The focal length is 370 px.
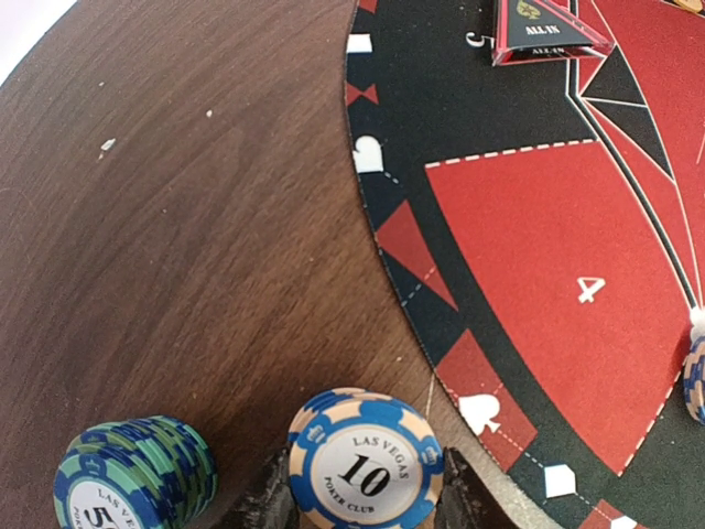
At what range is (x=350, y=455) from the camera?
84mm

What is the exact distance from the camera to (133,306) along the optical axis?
0.404ft

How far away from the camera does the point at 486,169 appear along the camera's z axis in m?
0.125

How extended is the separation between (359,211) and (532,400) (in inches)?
3.41

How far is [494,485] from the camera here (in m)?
0.106

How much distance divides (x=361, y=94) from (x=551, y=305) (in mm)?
105

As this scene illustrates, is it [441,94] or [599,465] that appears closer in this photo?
[599,465]

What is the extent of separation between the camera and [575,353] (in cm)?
11.1

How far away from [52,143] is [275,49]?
0.132 meters

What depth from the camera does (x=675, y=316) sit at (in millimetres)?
111

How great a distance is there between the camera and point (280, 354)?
118mm

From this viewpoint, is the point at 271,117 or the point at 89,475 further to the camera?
the point at 271,117

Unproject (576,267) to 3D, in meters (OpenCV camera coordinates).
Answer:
(0.075, -0.003, 0.116)

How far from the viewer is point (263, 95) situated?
0.453ft

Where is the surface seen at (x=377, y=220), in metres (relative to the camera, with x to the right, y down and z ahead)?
(0.005, -0.018, 0.123)

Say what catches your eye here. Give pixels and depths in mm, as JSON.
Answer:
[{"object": "mat", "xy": [529, 222], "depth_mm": 120}]

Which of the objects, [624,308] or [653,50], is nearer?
[624,308]

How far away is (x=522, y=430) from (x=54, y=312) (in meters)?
0.192
